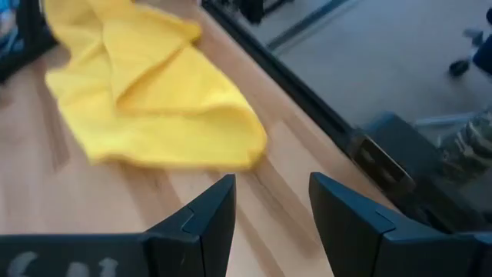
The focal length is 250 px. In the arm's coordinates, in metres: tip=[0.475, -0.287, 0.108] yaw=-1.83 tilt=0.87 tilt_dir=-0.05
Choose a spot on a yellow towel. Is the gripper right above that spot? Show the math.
Yellow towel: at (156, 111)
Going straight down, the gripper lands at: (293, 225)
Gap right in the image ≈ -0.139 m
Gap up in the image ≈ 0.126 m
Image right, in the arm's axes = (cos(yaw), sin(yaw)) = (cos(-1.83), sin(-1.83)) = (-0.256, -0.967)
Image up, in the arm's axes = (-sin(yaw), cos(yaw)) = (0.967, -0.256)
Move = gap right * image right + gap up * image up = -0.139 * (-0.256, -0.967) + 0.126 * (0.967, -0.256) = (0.157, 0.102) m
Goal = tip + move = (0.475, -0.287) + (0.157, 0.102) = (0.632, -0.185) m
Distance to move = sqrt(0.157^2 + 0.102^2) = 0.187 m
Lined up (within 0.02 m)? 0.187 >= 0.02, so no
